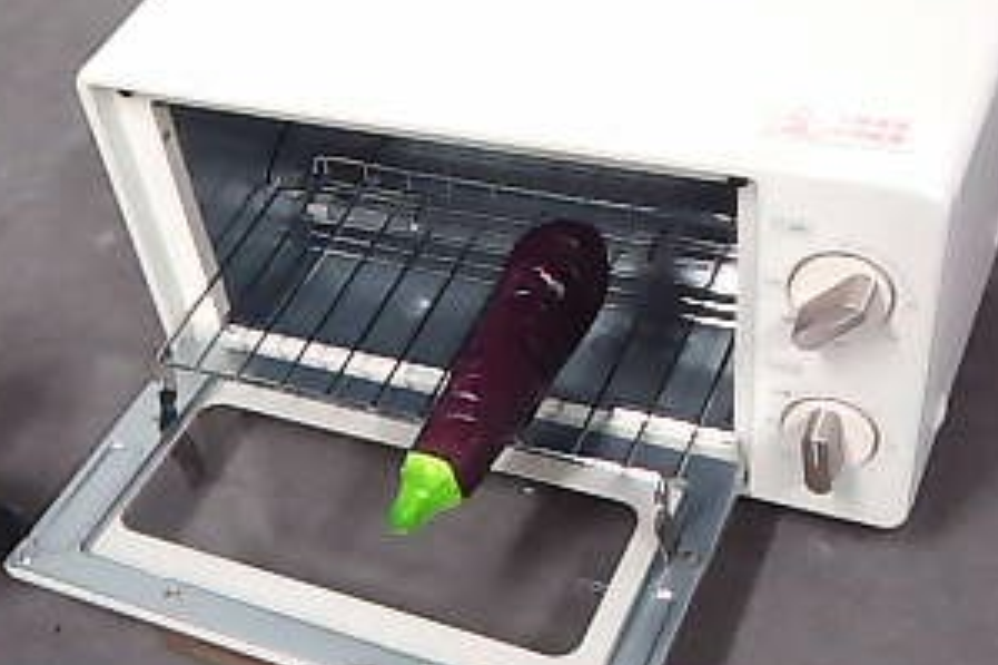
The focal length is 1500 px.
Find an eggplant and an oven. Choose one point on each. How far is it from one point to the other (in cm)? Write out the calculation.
Eggplant: at (502, 362), depth ≈ 61.5 cm
Oven: at (609, 75), depth ≈ 57.7 cm
Gap across the image ≈ 11.4 cm
Depth gap = 61.5 - 57.7 = 3.8 cm
Distance = √(gap across the image² + depth gap²) = √(11.4² + 3.8²) = 12.0 cm
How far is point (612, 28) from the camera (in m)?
0.598
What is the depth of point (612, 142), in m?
0.550
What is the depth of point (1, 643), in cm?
70.2
